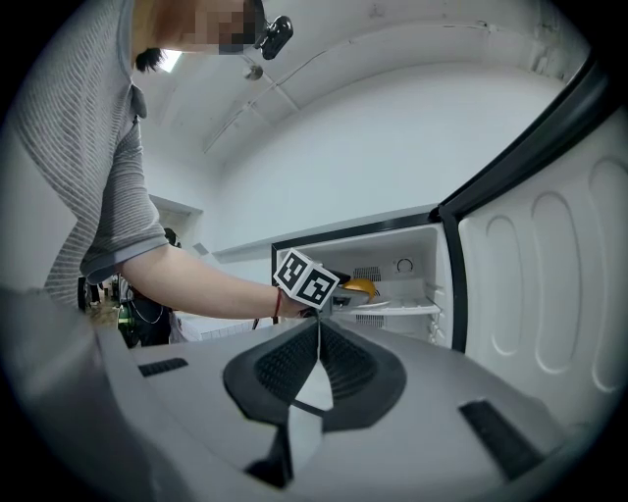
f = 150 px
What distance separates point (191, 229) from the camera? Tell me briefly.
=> The z-distance from the camera to point (191, 229) is 252.0 cm.
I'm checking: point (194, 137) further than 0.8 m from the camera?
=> yep
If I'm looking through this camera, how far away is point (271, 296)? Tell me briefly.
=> The z-distance from the camera to point (271, 296) is 23.9 cm.
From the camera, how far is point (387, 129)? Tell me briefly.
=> From the lens, point (387, 129) is about 89.9 cm away.
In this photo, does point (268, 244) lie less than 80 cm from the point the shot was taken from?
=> nope
